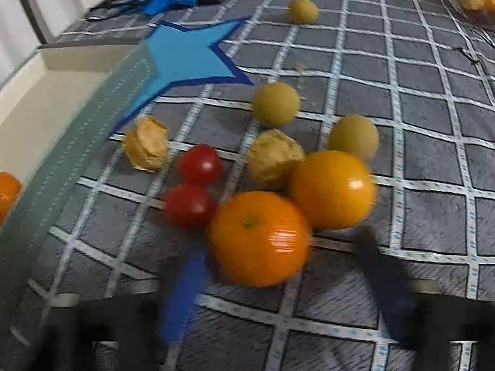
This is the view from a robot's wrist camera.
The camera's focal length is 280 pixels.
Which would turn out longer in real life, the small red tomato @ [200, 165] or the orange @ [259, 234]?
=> orange
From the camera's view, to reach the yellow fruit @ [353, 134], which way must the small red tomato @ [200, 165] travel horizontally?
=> right
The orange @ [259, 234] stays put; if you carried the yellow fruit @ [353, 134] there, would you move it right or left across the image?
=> left
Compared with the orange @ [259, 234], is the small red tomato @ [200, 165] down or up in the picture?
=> up
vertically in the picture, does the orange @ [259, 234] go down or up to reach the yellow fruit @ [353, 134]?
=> up
